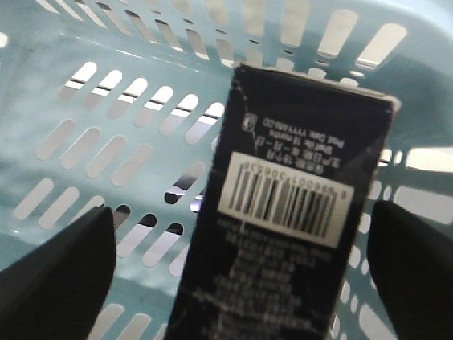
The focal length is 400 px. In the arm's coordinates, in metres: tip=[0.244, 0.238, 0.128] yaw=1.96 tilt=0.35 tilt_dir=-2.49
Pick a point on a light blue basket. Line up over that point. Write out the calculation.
Light blue basket: at (401, 26)
Spot straight below the gripper: (240, 232)
Gap right in the image: about 0.049 m
Gap up in the image: about 0.065 m
Image right, in the arm's axes = (cos(yaw), sin(yaw)) = (cos(1.96), sin(1.96)) = (-0.379, 0.925)
Image up, in the arm's axes = (-sin(yaw), cos(yaw)) = (-0.925, -0.379)
Move = gap right * image right + gap up * image up = 0.049 * (-0.379, 0.925) + 0.065 * (-0.925, -0.379) = (-0.079, 0.021) m
New position = tip + move = (0.244, 0.238) + (-0.079, 0.021) = (0.165, 0.259) m
Length of the move = sqrt((-0.079)^2 + 0.021^2) = 0.082 m
Lined up already (within 0.02 m)? 0.082 >= 0.02, so no
